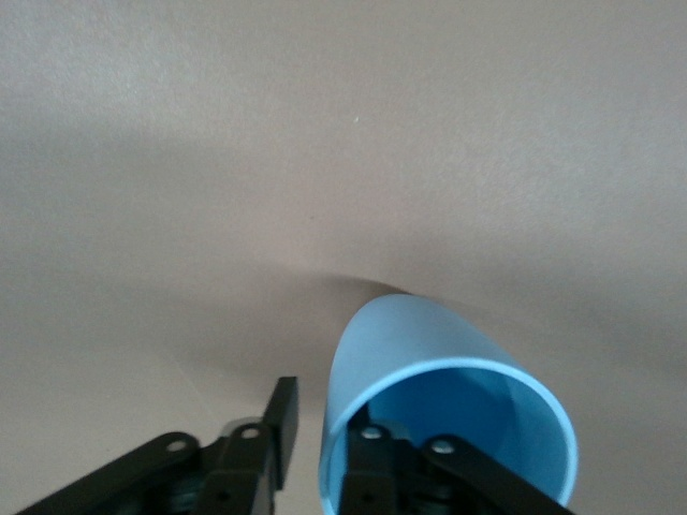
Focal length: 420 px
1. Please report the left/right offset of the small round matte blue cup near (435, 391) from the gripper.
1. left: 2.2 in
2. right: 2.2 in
2
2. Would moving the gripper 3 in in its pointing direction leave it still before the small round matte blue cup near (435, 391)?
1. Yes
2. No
2
